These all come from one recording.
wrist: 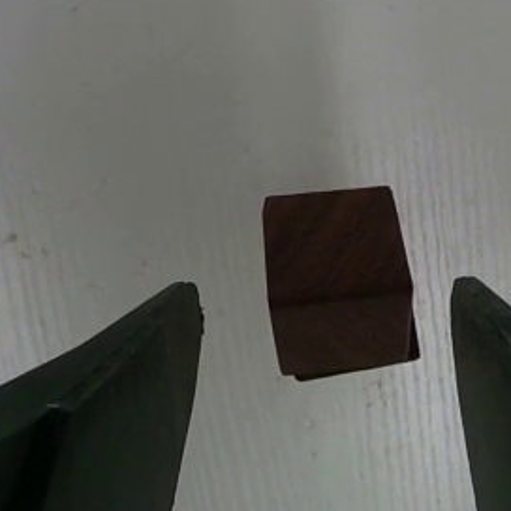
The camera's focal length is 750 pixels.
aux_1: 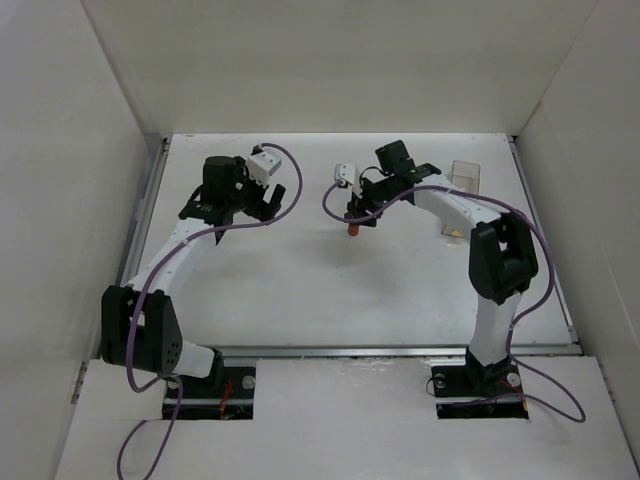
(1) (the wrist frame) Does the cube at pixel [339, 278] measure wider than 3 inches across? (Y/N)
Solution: N
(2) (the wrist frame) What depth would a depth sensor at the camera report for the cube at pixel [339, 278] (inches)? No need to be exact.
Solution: Roughly 6 inches from the viewpoint.
